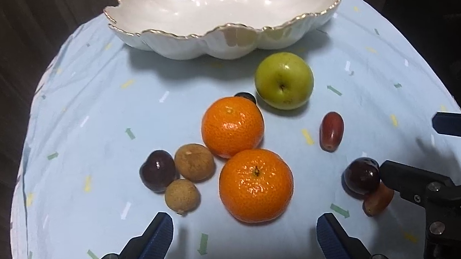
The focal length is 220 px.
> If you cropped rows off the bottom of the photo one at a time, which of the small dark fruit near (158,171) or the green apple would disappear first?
the small dark fruit
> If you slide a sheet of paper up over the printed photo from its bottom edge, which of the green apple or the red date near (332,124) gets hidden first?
the red date
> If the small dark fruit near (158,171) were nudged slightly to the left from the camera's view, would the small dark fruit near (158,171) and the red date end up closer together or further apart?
further apart
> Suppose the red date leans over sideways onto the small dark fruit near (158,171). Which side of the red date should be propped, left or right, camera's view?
left
